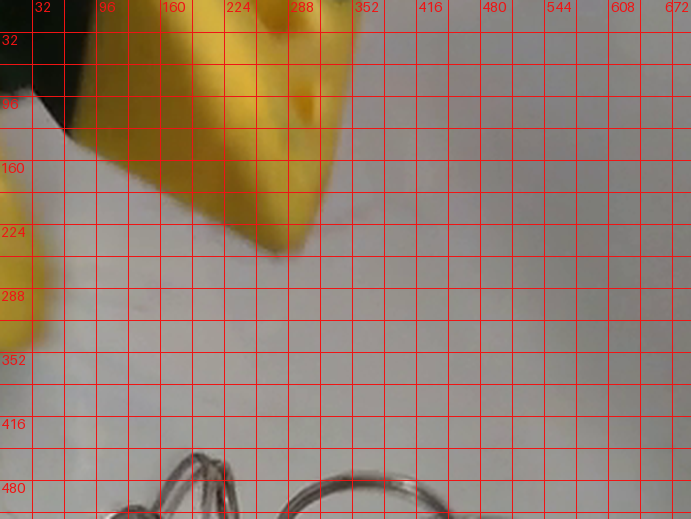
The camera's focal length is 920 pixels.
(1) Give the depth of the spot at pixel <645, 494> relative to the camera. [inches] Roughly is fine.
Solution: 14
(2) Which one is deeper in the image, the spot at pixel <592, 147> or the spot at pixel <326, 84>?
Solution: spot at pixel <592, 147>
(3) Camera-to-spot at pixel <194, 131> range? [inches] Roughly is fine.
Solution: 5
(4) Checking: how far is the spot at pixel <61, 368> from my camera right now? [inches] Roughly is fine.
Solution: 17
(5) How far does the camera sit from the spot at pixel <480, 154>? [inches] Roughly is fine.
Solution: 19
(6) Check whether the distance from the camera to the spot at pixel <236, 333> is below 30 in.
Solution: yes
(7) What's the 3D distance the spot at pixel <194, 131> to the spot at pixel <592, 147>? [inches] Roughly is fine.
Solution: 15
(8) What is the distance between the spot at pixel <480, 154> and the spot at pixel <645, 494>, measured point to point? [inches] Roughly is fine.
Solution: 8
